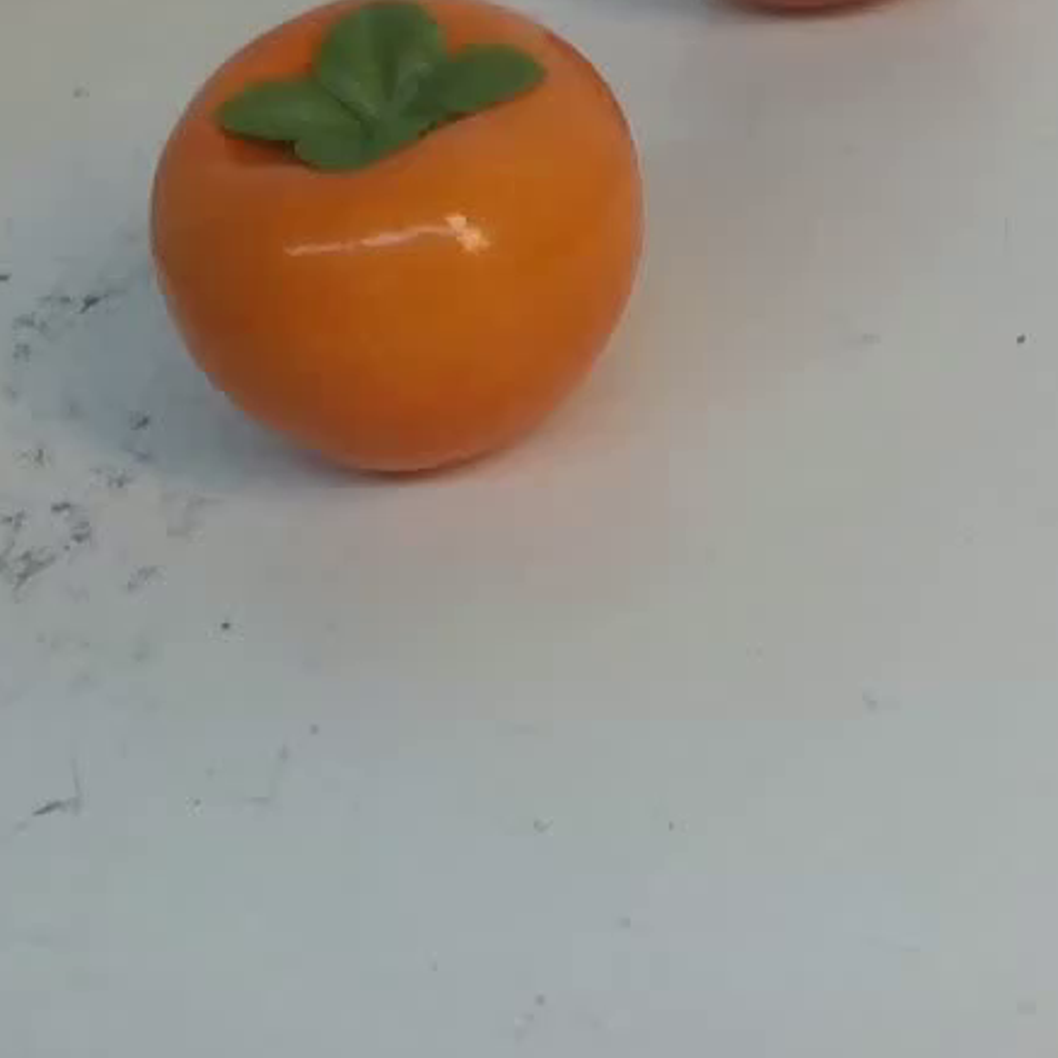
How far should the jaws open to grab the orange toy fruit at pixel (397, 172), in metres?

Best guess: 0.081 m.

